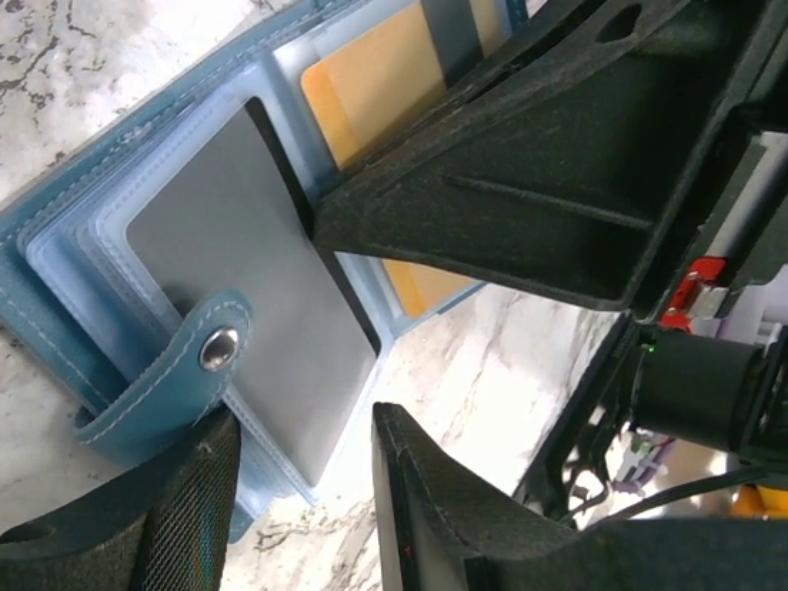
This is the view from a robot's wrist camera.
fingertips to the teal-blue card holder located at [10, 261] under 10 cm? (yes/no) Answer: yes
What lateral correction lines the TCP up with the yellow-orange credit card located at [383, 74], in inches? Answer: right 0.8 in
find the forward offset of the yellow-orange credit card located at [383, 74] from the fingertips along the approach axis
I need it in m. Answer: approx. 0.074 m
